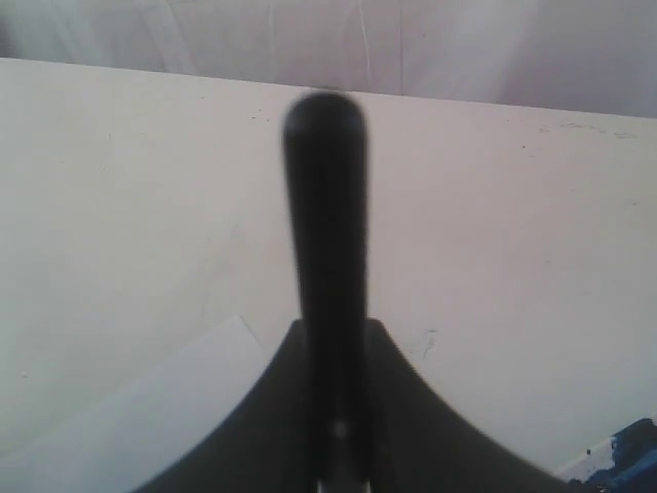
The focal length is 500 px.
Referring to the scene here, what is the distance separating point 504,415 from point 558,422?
0.032 metres

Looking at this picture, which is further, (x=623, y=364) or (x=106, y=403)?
(x=106, y=403)

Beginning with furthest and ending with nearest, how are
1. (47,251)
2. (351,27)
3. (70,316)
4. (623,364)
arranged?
(351,27) → (47,251) → (70,316) → (623,364)

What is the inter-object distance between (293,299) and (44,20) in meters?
0.829

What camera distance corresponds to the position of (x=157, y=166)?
1.900ft

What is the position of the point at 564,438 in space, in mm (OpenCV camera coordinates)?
(145, 130, 313)

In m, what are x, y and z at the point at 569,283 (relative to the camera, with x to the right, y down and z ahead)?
(0.186, 0.045, 0.392)

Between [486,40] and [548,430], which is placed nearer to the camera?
[548,430]

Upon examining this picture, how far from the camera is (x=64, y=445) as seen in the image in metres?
0.354

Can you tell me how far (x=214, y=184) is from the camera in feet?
1.777

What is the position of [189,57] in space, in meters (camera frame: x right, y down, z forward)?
(-0.230, -0.279, 0.846)

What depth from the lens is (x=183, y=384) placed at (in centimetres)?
37.5

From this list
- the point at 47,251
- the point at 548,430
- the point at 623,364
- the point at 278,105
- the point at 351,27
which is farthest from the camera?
the point at 351,27

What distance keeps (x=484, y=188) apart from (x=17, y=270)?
0.451m

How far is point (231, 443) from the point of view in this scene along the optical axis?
2.89 inches

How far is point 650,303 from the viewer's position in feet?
1.216

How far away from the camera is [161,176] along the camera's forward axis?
0.565m

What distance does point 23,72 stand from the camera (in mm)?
822

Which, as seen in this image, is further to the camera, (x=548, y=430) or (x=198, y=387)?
(x=198, y=387)

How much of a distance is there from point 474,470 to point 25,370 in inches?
17.13

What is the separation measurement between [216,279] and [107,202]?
18.4cm

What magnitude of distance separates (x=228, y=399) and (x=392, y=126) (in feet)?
1.143

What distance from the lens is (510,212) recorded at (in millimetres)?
455
